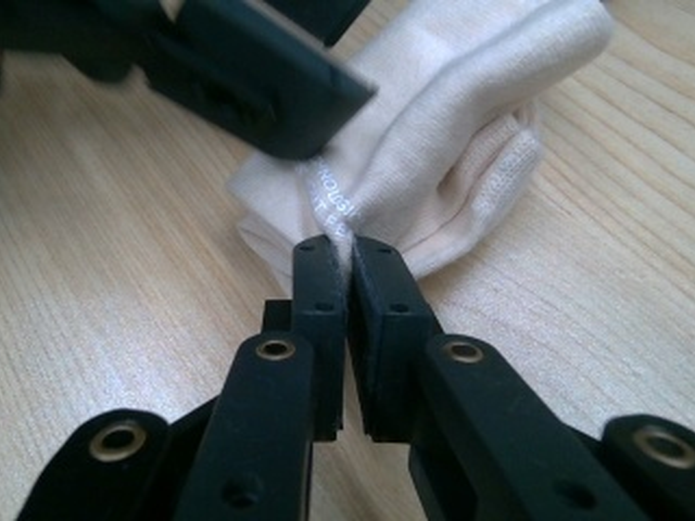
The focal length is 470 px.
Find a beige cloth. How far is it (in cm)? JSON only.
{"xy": [413, 181], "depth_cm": 9.2}
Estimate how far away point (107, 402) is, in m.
0.113
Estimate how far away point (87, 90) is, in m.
0.162
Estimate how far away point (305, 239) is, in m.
0.097
